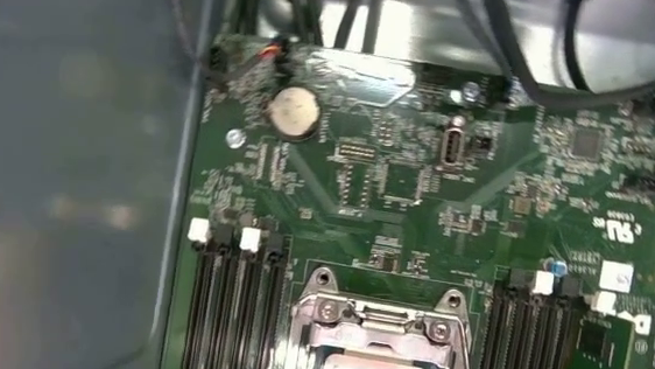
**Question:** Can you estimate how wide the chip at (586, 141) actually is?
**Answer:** About 0.012 m

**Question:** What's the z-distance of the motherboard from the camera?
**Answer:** About 0.195 m

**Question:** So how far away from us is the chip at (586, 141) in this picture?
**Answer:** About 0.194 m

